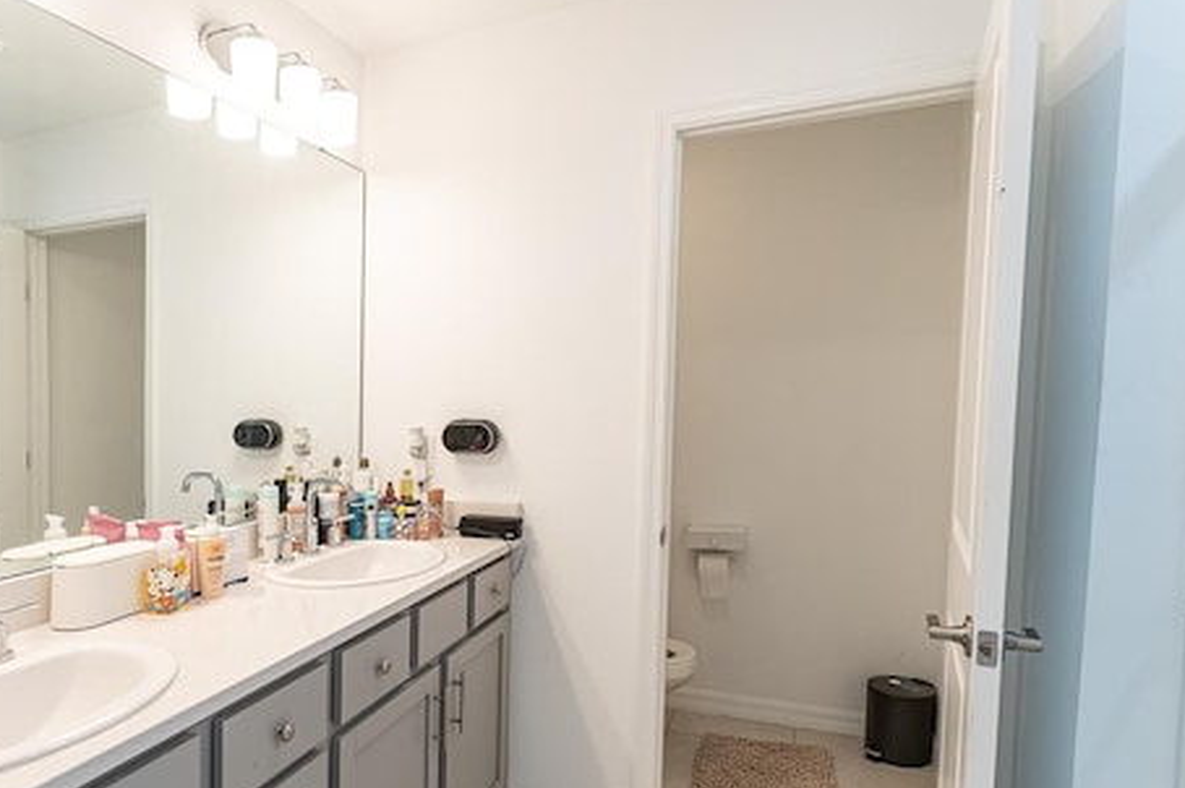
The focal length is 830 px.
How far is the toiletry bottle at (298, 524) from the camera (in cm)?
214.8
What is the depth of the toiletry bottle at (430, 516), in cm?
240.4
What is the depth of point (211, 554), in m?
1.71
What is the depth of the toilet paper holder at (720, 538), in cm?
330.3
